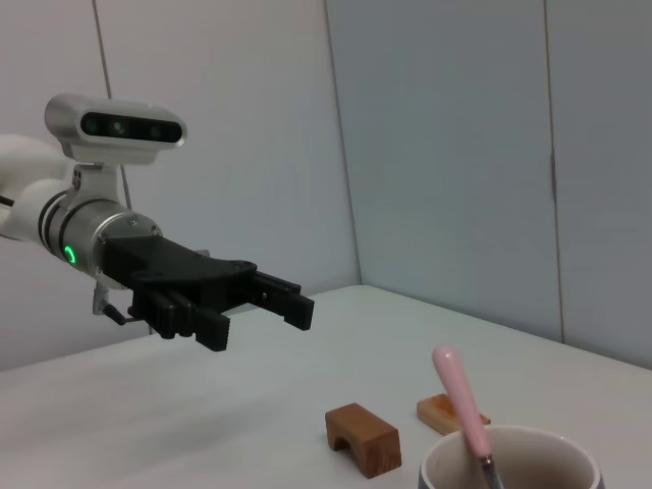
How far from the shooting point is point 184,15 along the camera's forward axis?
832 mm

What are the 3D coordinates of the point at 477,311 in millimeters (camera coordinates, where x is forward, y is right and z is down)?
(773, 180, 82)

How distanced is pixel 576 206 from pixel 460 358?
192mm

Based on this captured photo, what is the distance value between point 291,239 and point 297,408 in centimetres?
40.6

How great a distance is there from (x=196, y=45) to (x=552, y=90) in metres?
0.48

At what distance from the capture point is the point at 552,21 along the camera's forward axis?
59.5 centimetres

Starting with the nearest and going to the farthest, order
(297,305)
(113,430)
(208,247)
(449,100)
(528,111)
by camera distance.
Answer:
(297,305) < (113,430) < (528,111) < (449,100) < (208,247)

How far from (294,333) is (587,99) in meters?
0.43

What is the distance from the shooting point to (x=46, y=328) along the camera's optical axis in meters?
0.79

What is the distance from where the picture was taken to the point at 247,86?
88.2 cm

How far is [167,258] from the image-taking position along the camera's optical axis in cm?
41.2

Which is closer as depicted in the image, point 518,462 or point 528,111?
point 518,462

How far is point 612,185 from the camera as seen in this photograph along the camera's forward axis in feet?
1.89

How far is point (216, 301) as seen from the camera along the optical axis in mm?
402

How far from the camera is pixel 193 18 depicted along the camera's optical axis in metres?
0.84

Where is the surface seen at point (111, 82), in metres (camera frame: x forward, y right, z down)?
(0.797, -0.284, -0.210)

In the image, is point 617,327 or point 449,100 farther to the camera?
point 449,100
